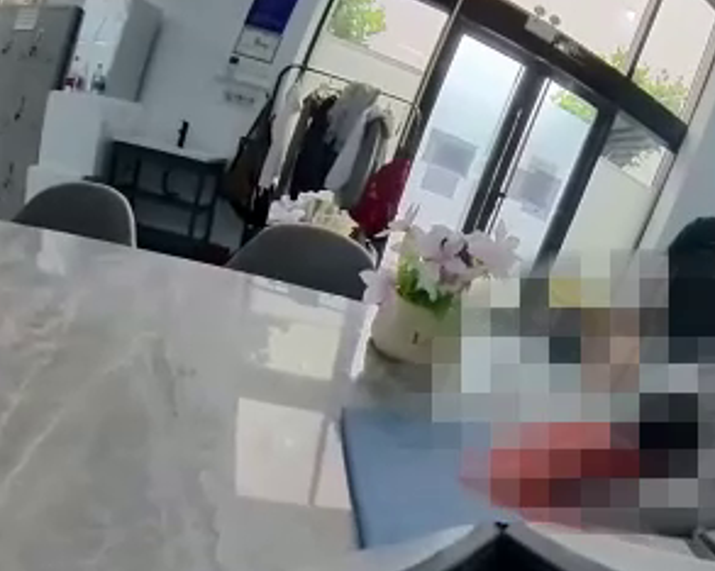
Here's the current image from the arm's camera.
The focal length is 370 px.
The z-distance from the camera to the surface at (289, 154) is 2.65 m.
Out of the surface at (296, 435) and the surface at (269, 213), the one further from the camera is the surface at (269, 213).
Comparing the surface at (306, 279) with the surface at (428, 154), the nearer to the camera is the surface at (306, 279).
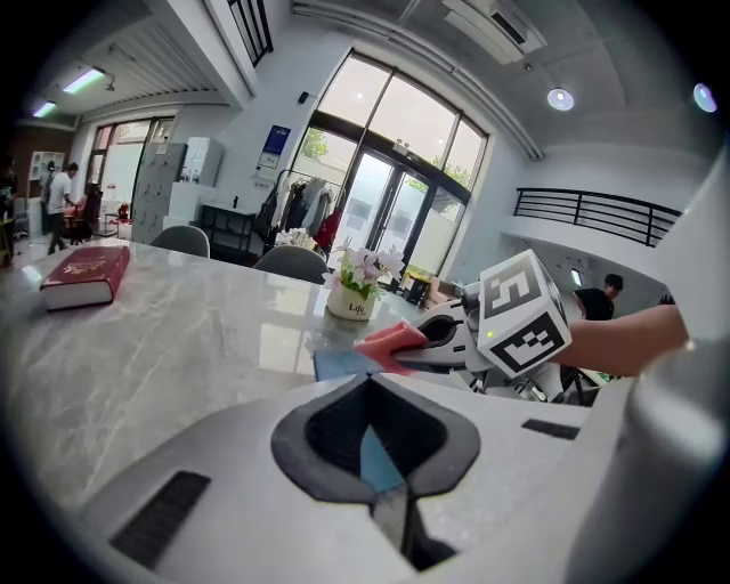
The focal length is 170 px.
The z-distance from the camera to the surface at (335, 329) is 0.37 m.
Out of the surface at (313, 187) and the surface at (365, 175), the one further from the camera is the surface at (365, 175).
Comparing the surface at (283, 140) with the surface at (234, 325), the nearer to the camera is the surface at (234, 325).
